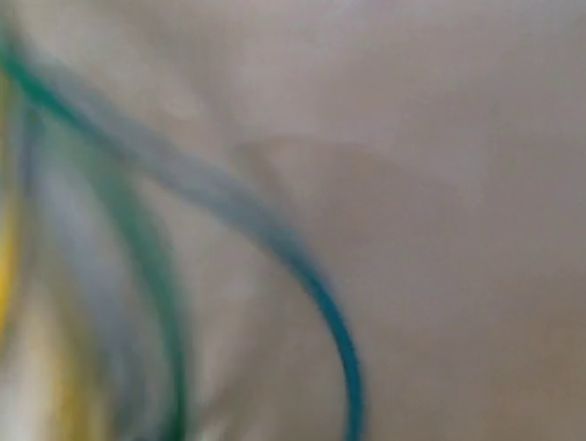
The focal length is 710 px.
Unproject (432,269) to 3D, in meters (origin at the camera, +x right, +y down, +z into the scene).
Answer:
(0.017, 0.006, 0.084)

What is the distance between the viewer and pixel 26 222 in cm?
10.1

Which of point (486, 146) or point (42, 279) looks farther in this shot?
point (42, 279)

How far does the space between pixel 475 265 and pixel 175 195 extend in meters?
0.039

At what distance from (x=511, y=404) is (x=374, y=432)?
1.8 centimetres

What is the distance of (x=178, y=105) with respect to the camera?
0.300 ft

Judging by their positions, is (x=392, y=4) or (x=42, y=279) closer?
(x=392, y=4)

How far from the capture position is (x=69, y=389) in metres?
0.103

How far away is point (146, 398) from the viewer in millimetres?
99

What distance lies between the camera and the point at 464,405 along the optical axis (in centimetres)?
8.6

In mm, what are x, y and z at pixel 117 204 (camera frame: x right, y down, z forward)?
(-23, -2, 96)

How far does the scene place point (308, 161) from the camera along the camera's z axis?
8.7cm

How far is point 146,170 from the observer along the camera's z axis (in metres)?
0.094

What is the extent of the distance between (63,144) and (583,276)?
0.068 meters

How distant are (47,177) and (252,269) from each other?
0.102 feet

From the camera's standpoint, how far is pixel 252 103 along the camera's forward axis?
0.088 m

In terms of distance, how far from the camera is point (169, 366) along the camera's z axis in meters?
0.098

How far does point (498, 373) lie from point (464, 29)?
0.041m

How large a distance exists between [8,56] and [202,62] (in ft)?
0.091

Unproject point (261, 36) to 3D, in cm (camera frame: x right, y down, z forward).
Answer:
(-0.4, -2.2, 8.7)
